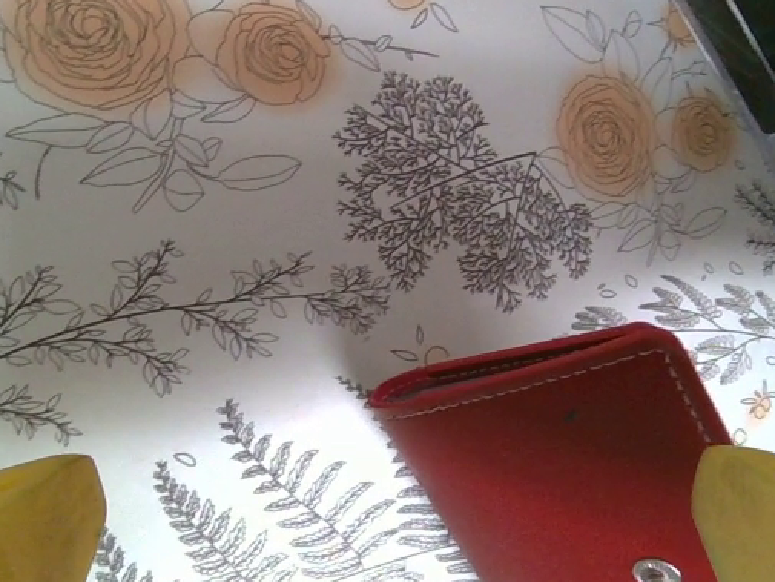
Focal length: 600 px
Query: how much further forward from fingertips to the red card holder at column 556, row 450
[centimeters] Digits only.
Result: 2.4
